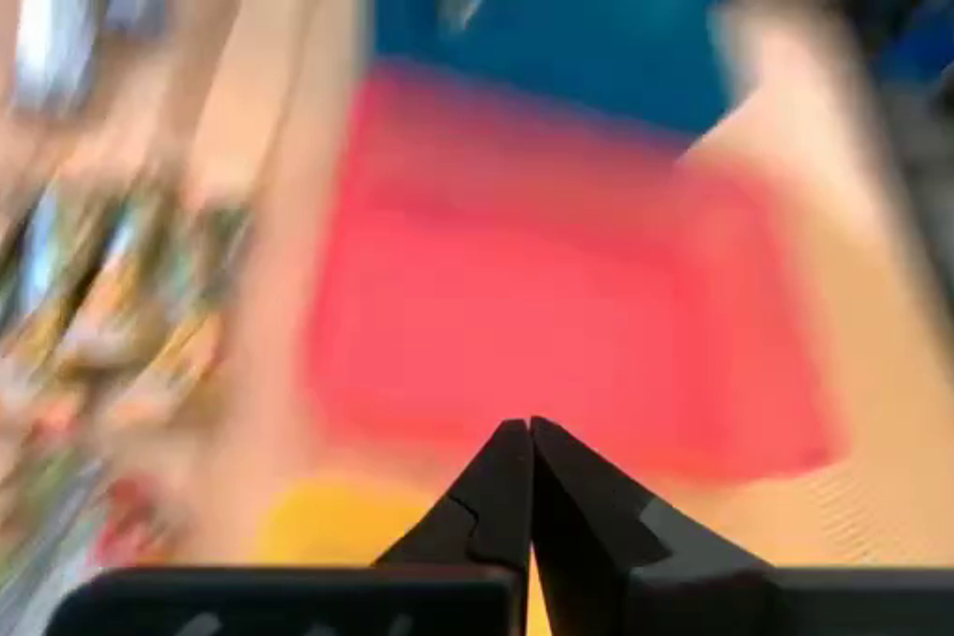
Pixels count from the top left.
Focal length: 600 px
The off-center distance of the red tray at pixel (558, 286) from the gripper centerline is forty-three millimetres right.
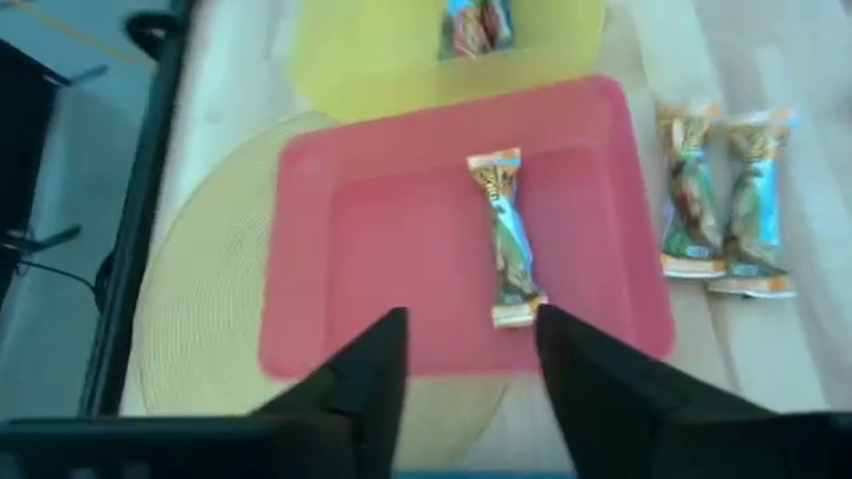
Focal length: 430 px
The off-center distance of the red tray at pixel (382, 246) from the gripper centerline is fifty millimetres left.
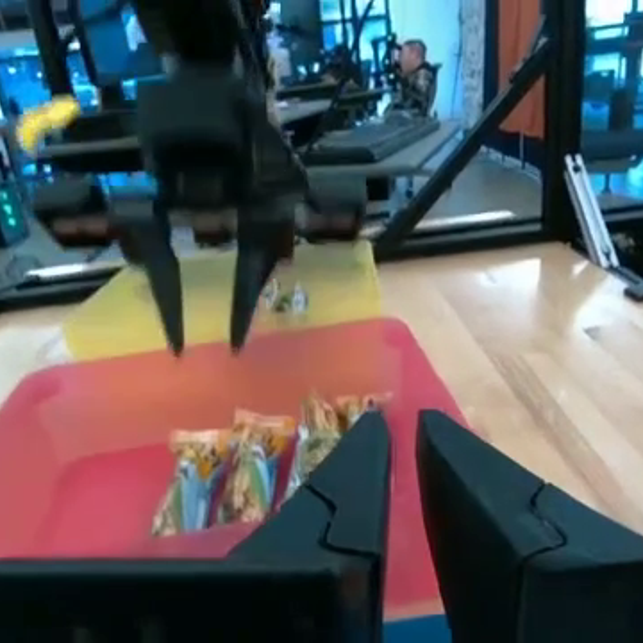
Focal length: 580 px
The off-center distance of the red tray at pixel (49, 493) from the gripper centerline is one hundred ninety-six millimetres left.
